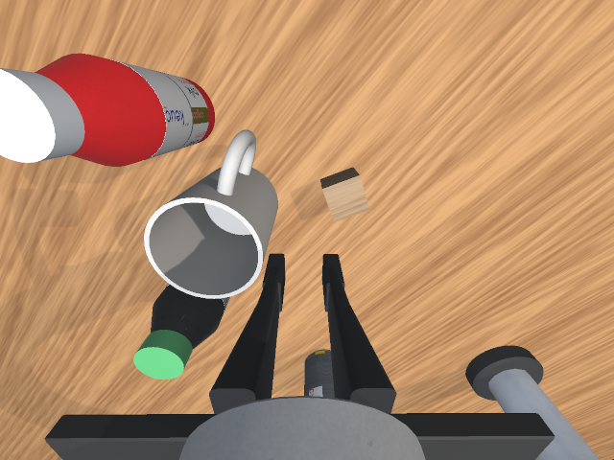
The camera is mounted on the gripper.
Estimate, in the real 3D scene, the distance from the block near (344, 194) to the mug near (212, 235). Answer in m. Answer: 0.127 meters.
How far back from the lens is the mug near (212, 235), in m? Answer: 0.233 meters.
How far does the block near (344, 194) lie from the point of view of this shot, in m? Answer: 0.207 meters.
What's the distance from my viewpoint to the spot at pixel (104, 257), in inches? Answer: 10.7 inches.
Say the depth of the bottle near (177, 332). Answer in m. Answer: 0.162 meters.
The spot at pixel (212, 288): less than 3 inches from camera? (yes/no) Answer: No.
